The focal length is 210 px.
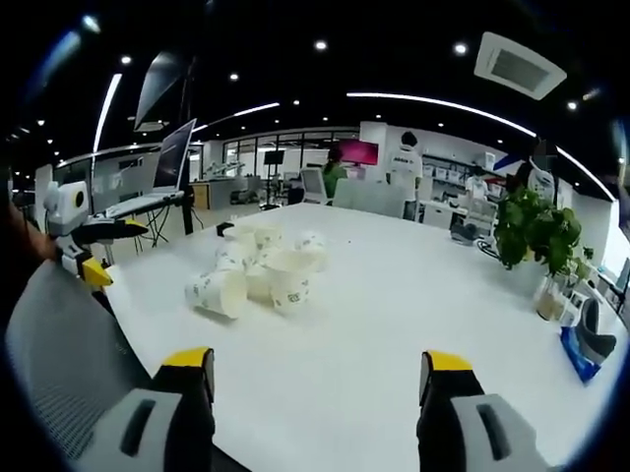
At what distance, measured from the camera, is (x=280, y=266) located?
0.914 ft

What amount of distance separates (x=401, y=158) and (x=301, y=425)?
256.1 cm

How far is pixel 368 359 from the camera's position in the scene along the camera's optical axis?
23.2 cm

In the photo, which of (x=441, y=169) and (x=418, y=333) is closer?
(x=418, y=333)

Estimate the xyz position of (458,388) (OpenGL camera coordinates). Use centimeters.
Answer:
(5.7, -5.4, -5.4)

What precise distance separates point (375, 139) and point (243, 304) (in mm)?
5302

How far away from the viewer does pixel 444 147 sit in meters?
3.925

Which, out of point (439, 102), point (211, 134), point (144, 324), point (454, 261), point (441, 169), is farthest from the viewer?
point (211, 134)

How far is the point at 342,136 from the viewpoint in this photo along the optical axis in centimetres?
489.9

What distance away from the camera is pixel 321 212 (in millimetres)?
1056

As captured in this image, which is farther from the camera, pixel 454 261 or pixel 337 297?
pixel 454 261

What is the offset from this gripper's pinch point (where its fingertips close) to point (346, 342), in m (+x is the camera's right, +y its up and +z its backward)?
(0.031, -0.066, -0.133)

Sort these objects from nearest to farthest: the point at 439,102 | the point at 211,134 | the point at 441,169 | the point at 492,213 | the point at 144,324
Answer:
the point at 144,324 < the point at 492,213 < the point at 439,102 < the point at 441,169 < the point at 211,134

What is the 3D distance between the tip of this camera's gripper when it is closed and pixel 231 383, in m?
0.148

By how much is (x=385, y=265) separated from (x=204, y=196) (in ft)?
16.634

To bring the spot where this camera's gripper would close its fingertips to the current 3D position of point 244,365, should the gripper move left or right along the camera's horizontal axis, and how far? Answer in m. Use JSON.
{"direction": "left", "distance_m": 0.095}

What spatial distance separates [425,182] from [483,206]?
0.918 metres

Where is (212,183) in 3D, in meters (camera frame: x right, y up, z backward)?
(-2.458, 1.652, -4.317)

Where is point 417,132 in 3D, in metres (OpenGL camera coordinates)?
(2.547, 3.008, -4.087)

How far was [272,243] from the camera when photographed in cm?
46.3

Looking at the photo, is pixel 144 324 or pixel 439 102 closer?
pixel 144 324

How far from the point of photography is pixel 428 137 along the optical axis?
4013mm

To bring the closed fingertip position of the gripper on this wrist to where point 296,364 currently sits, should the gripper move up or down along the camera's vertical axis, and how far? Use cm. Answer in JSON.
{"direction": "down", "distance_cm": 7.8}

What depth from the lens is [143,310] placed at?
260 mm

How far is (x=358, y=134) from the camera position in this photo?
187.92 inches

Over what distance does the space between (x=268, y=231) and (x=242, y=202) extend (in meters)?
4.942

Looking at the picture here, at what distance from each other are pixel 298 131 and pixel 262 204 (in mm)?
2267
